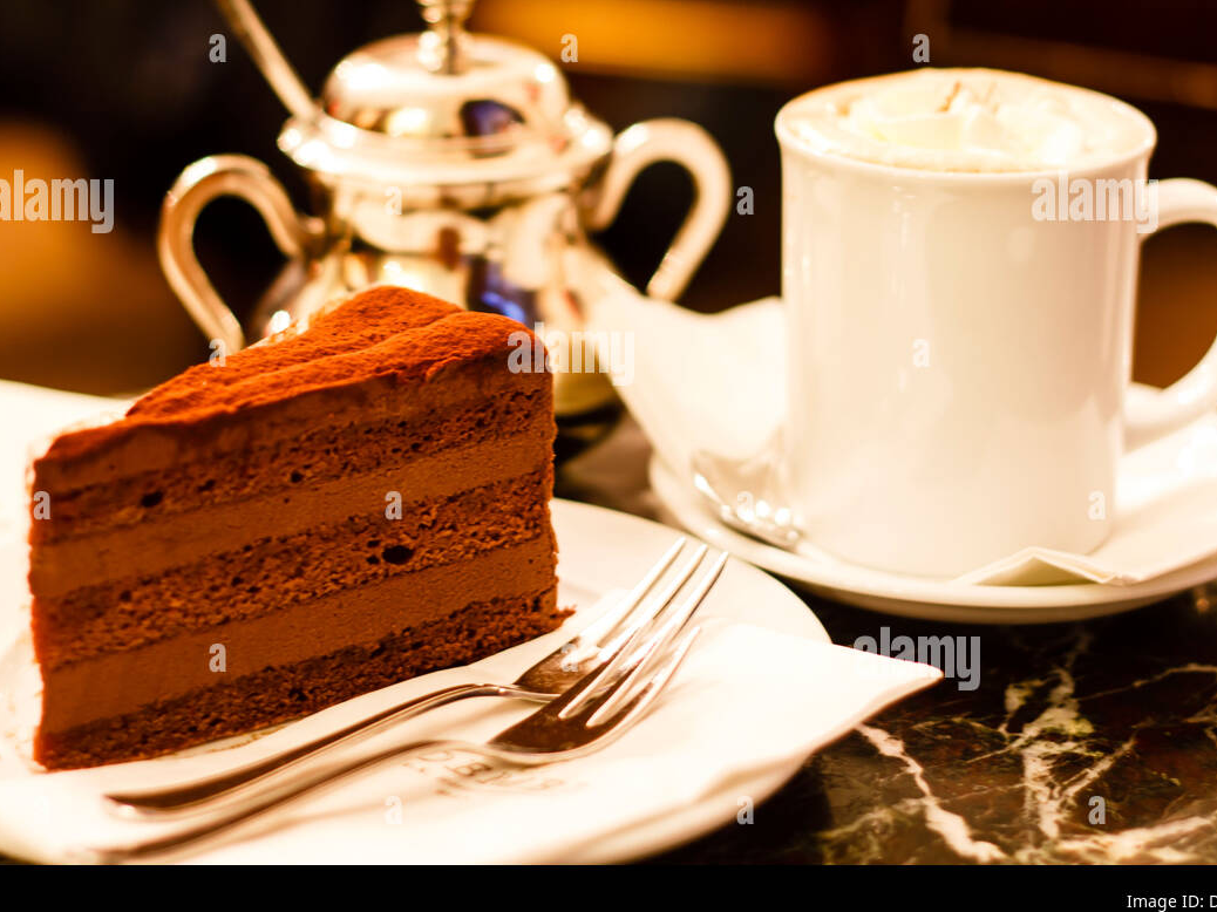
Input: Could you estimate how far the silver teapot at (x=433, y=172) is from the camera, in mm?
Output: approximately 551 millimetres
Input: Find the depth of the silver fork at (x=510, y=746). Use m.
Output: approximately 0.430 metres
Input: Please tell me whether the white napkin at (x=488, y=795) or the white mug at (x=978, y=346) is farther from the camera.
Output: the white mug
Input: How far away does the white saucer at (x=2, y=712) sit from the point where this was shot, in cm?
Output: approximately 44.9 centimetres
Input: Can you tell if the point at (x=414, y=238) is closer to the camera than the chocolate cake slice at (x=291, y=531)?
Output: no
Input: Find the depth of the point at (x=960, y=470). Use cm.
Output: approximately 49.5 centimetres
